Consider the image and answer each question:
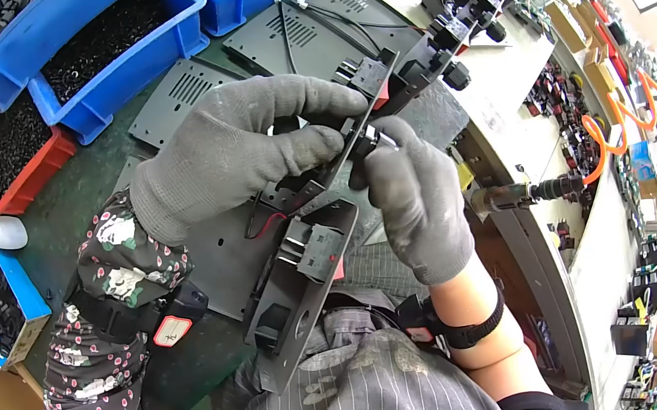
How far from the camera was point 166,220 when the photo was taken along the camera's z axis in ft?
0.499

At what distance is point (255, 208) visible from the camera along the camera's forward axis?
0.291 metres

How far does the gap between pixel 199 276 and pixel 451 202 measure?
0.239 m

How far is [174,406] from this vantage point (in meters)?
0.252

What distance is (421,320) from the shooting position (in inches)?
11.20

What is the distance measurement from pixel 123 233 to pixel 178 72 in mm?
239

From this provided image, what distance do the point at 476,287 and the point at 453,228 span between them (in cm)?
6.8

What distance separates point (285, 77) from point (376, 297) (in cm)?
35.1

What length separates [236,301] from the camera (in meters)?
0.286

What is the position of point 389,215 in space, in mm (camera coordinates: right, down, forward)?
(35, 6, 174)

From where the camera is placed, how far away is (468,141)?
17.83 inches

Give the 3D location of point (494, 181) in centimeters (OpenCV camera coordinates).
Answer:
(28.2, -4.9, 46.1)

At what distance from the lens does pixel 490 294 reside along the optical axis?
0.250 meters

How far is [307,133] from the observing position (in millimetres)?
165

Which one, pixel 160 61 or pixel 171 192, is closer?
pixel 171 192

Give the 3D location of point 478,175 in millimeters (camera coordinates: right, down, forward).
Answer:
(261, -58, 483)

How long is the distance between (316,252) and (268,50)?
0.281 m

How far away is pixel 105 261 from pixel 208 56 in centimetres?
27.8

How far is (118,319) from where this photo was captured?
15.7cm
